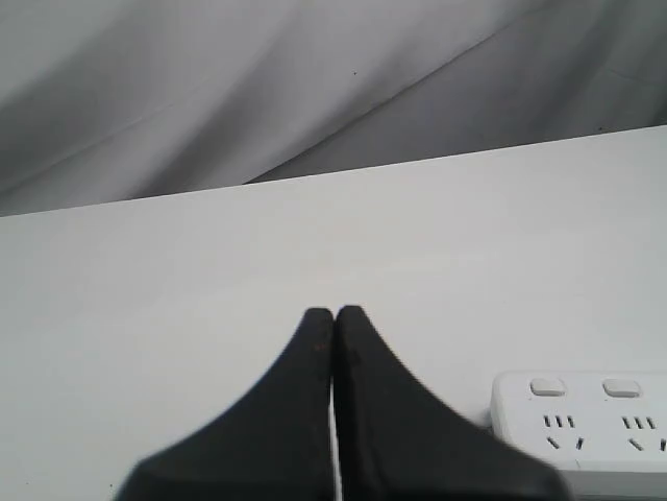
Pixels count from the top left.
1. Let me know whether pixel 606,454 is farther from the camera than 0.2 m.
Yes.
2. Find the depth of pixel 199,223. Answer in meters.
Roughly 0.597 m.
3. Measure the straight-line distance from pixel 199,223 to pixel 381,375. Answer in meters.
Roughly 0.539 m.
